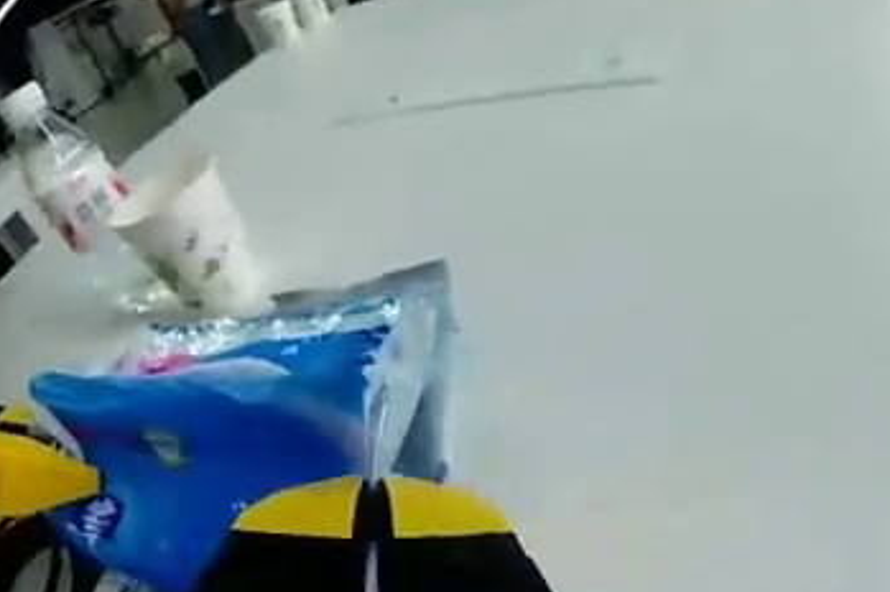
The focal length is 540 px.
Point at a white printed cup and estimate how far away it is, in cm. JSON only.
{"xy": [179, 220], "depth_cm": 27.1}
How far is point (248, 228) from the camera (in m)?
0.395
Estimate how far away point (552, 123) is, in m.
0.334
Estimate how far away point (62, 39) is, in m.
4.568
